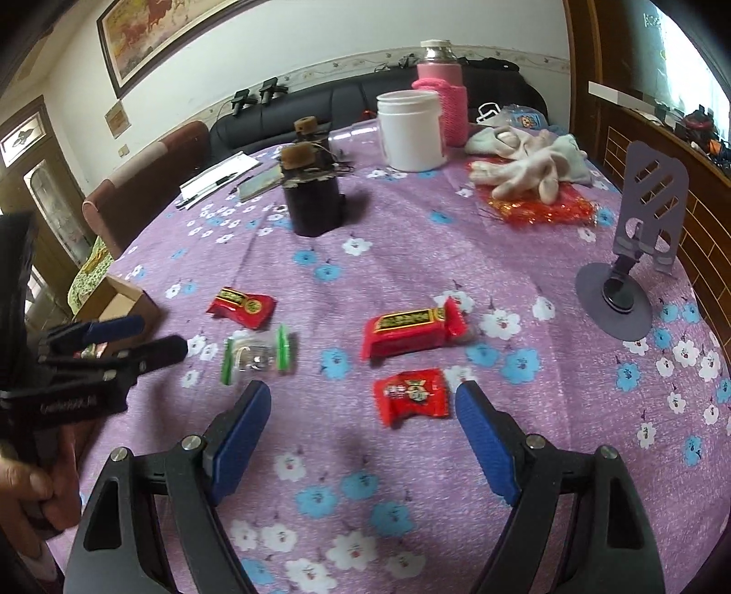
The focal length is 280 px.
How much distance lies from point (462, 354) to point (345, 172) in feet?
1.03

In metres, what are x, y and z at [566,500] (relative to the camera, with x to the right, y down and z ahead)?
(0.107, 0.101, 0.091)

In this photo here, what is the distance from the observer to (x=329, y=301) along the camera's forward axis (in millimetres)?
218

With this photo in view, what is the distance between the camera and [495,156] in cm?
31.2

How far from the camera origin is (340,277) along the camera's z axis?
234 millimetres

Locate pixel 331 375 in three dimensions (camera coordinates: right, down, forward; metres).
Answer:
(-0.020, 0.044, 0.176)

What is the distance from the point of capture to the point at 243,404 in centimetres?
9.3

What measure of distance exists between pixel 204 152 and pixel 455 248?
183.7 cm

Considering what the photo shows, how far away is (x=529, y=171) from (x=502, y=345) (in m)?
0.20

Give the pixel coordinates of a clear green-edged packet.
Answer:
(258, 354)

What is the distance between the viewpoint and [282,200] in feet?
1.19

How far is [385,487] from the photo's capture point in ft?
0.41

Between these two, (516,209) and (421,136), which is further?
(421,136)

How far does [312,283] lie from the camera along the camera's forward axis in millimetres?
231

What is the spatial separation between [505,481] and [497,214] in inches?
9.24

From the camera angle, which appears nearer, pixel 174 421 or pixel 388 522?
pixel 388 522

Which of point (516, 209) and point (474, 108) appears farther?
point (474, 108)

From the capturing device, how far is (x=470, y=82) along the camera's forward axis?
929 mm
